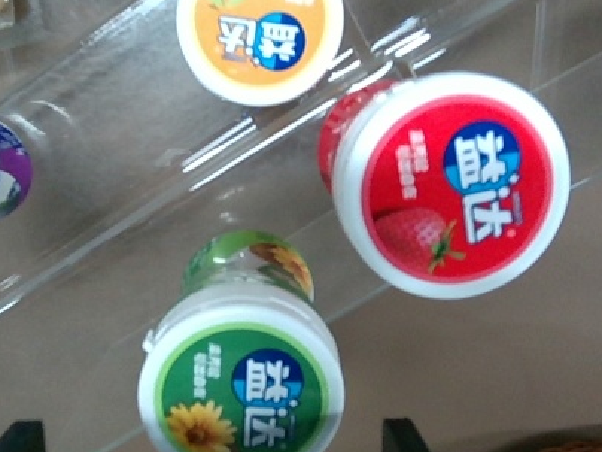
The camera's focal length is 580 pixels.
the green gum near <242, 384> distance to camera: 14.8 centimeters
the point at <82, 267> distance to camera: 23.1 centimeters
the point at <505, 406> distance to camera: 41.8 centimeters
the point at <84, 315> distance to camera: 23.4 centimeters
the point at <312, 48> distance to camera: 18.8 centimeters
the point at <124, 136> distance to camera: 35.3 centimeters
